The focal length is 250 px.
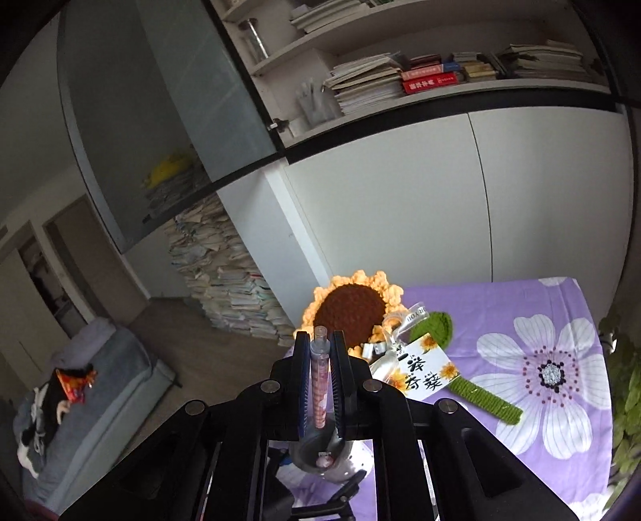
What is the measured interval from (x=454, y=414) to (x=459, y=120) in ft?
1.896

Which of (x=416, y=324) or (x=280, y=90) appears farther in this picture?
(x=280, y=90)

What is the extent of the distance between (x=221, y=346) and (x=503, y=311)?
1.580 m

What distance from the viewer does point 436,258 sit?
2.106 ft

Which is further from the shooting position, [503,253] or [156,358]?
[156,358]

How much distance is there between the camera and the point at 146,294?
10.408 feet

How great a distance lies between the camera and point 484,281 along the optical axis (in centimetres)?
60.8

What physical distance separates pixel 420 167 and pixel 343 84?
0.297 m

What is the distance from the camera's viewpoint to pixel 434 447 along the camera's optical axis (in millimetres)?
58

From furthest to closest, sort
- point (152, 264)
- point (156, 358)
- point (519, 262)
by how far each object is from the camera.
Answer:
point (152, 264)
point (156, 358)
point (519, 262)

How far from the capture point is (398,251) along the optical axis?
0.683 m

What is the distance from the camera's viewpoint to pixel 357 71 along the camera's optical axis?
0.467 metres

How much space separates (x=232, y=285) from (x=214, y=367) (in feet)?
1.832

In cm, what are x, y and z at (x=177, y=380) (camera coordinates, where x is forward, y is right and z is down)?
(135.4, -94.9, 71.2)

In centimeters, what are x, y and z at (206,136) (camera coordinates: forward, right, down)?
(46.9, -26.2, -32.1)

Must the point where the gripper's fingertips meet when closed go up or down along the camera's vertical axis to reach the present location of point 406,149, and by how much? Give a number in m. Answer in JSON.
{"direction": "up", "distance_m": 0.328}

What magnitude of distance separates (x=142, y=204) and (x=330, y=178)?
0.469 m

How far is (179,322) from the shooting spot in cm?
209.3

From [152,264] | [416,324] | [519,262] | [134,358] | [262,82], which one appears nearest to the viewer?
[416,324]

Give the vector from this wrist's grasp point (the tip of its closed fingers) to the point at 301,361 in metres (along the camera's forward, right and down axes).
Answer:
(-0.032, -0.008, -0.001)

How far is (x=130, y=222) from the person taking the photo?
344 millimetres

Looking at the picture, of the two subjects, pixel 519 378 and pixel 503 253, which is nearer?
pixel 519 378

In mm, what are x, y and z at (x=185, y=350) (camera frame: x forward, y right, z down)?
(1628, -1013, 582)

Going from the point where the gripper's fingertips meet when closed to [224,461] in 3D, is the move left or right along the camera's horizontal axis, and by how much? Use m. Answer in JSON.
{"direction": "left", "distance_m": 0.024}

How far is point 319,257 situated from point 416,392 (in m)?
0.589

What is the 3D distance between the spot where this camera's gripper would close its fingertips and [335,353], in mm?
27

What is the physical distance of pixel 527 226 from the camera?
1.492ft
